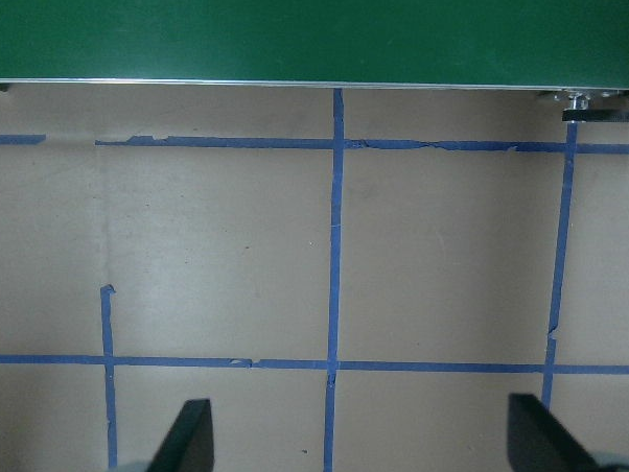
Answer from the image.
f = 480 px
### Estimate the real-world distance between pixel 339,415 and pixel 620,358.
317 millimeters

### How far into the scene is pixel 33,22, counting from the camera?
418 millimeters

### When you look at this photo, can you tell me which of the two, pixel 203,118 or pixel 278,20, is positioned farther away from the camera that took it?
pixel 203,118

